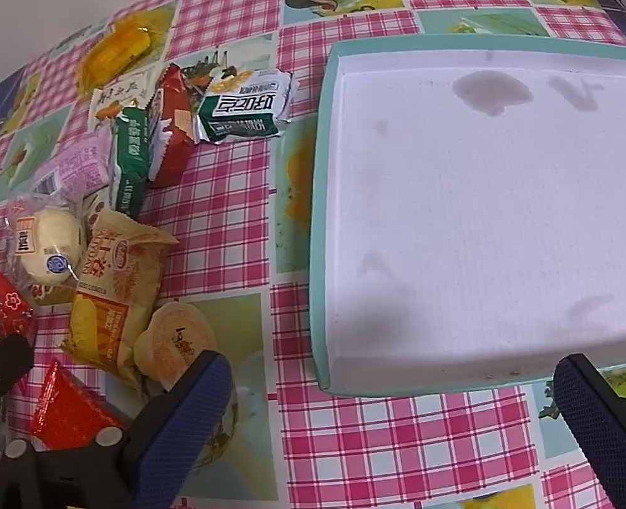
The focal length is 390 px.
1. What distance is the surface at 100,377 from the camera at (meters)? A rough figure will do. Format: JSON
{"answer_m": 0.22}
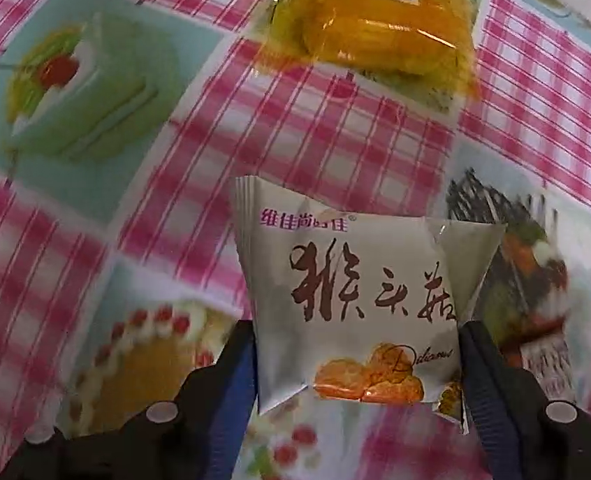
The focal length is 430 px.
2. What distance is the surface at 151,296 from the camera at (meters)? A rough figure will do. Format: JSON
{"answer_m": 0.17}
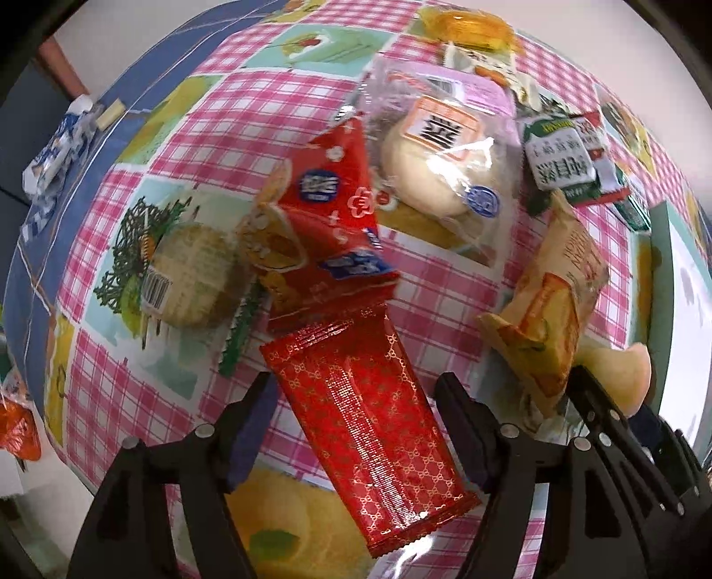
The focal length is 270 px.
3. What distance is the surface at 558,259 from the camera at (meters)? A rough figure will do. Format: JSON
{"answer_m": 0.09}
